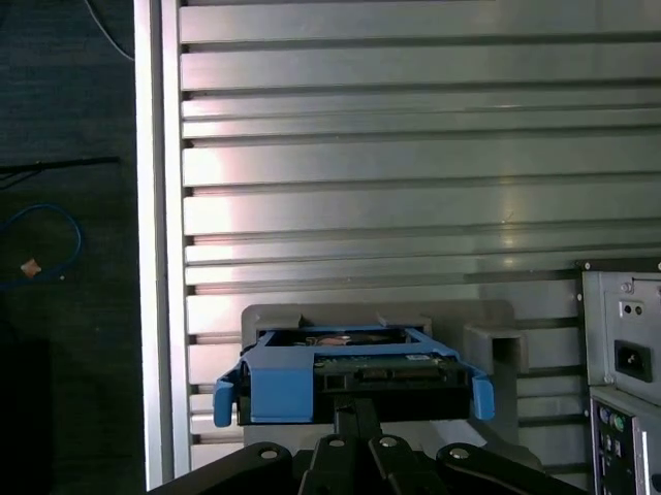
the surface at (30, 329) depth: 113 cm
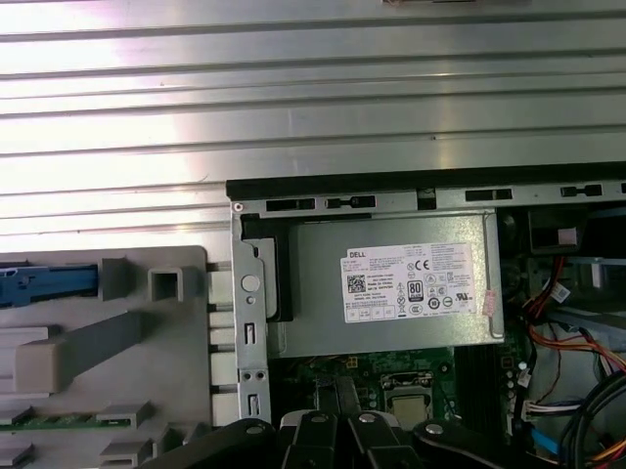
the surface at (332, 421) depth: 11 cm
